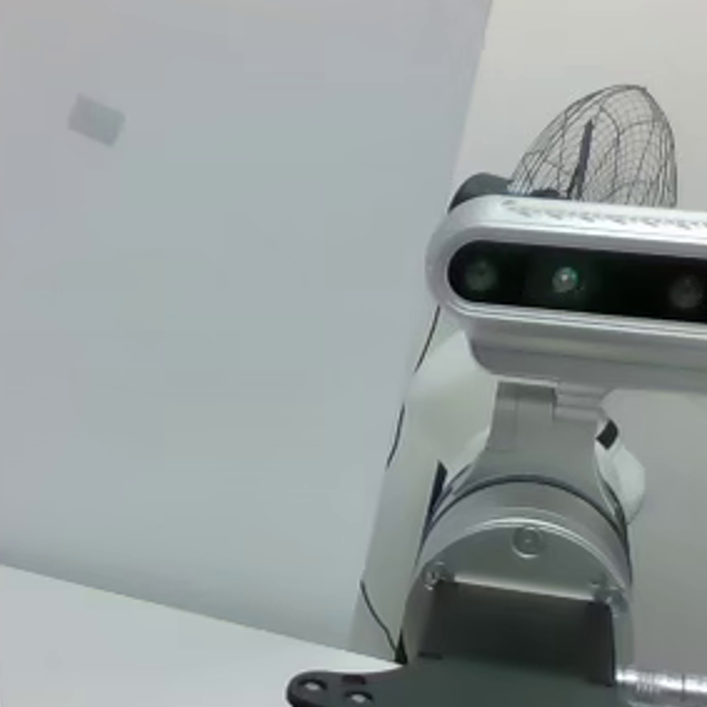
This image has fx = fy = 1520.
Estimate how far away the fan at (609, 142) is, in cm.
196.4
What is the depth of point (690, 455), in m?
2.039
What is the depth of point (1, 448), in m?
0.915
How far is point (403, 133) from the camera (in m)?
0.828
